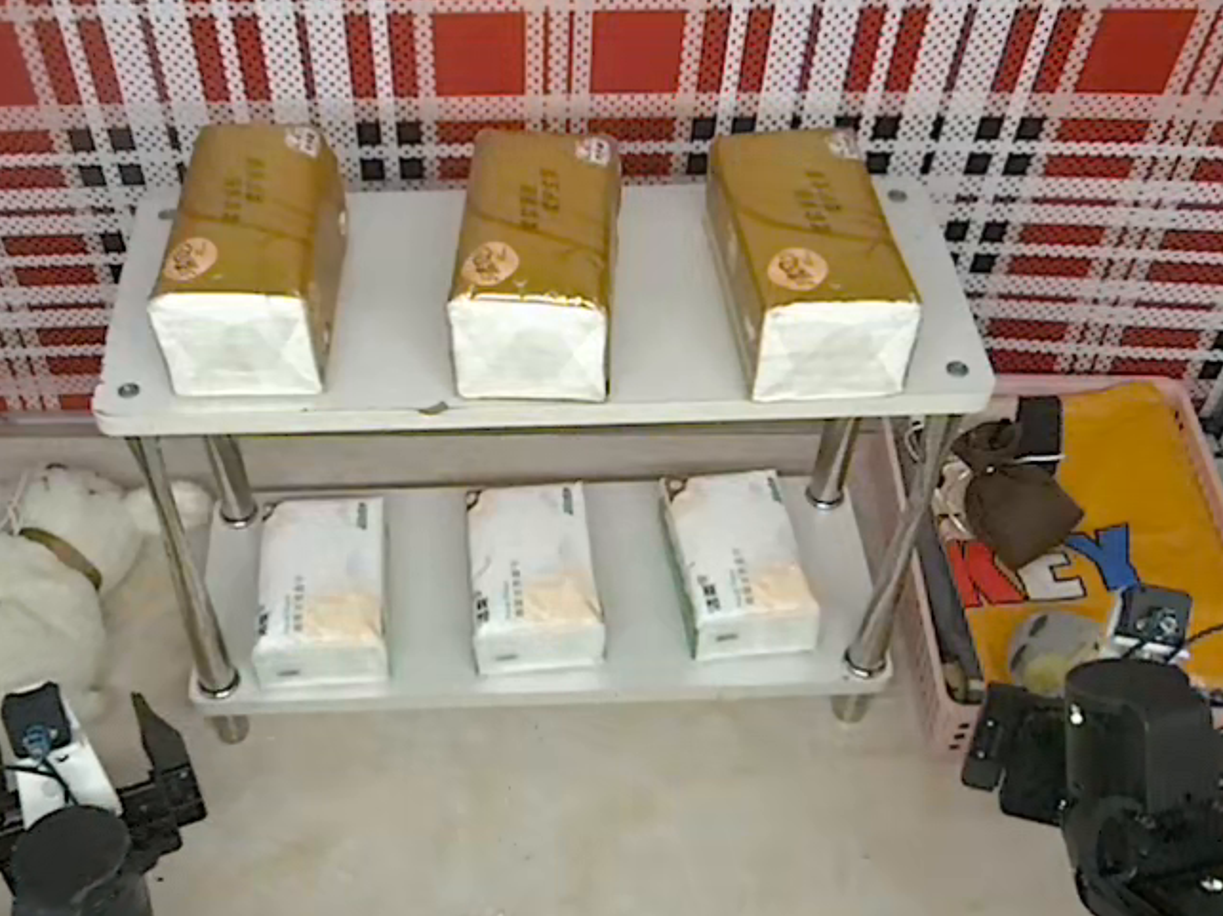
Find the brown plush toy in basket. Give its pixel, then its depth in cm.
(1018, 509), 104.4 cm
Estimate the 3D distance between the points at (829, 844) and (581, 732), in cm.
19.5
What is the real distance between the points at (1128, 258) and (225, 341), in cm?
80.3
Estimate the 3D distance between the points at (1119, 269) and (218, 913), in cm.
88.9
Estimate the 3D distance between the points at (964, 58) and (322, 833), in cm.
73.1
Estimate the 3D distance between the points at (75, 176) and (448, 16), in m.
0.328
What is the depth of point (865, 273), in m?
0.726
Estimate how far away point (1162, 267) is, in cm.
116.6
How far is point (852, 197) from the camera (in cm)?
77.2
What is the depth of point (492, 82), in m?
1.034
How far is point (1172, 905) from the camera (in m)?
0.614
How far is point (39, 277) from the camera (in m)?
1.172
